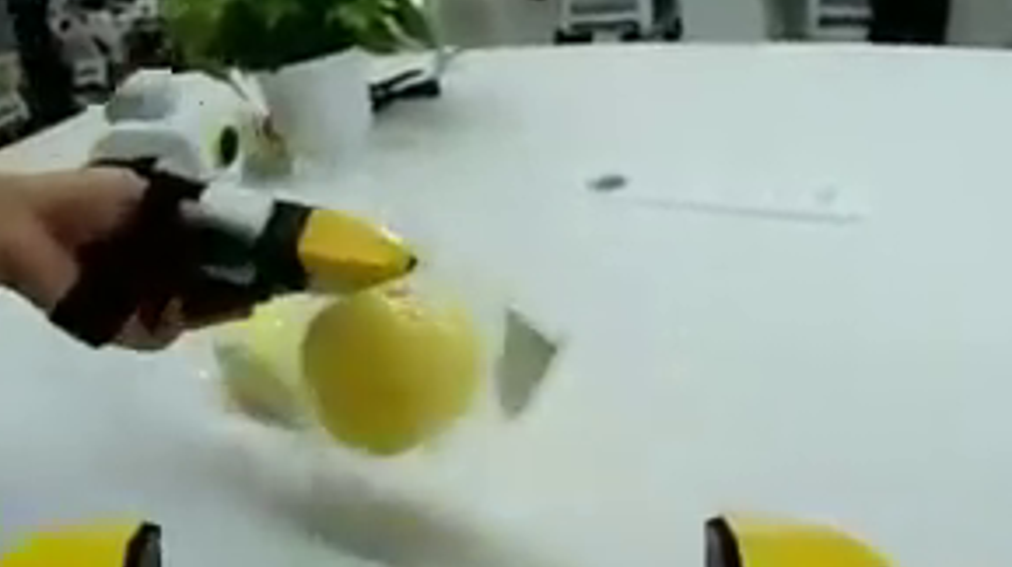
10 centimetres of clearance, enough for the round yellow silicone block @ (397, 355)? (yes/no) Answer: yes
Say the depth of the round yellow silicone block @ (397, 355). Report lengths in centimetres. Reply in plain English. Answer: The round yellow silicone block @ (397, 355) sits about 31.1 centimetres away.
